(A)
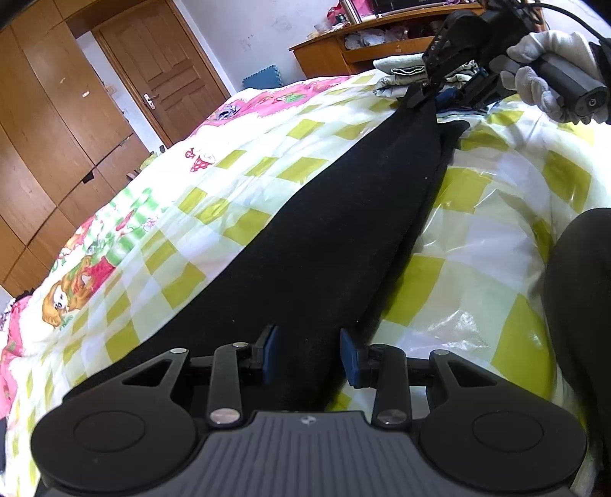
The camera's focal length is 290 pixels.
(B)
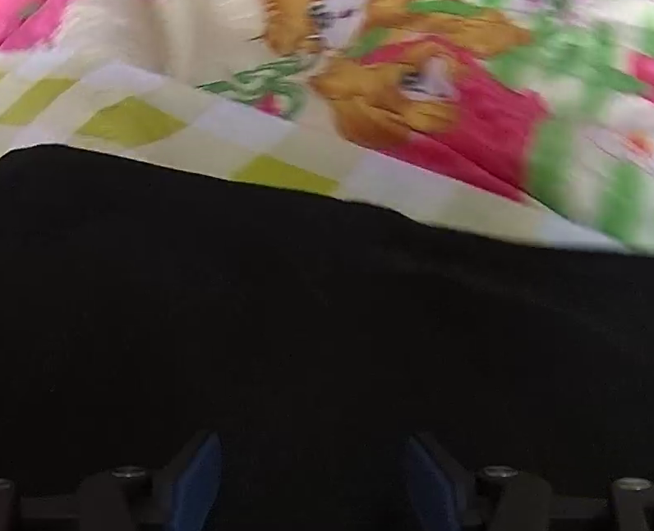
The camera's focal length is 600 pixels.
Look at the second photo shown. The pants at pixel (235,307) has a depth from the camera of 0.240m.
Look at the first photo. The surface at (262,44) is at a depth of 1.900m.
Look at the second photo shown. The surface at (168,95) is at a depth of 0.408m.
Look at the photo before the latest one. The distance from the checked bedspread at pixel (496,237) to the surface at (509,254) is 0.018m.
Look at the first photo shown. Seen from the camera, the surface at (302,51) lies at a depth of 1.307m.
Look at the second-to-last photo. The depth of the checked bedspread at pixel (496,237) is 0.173m.
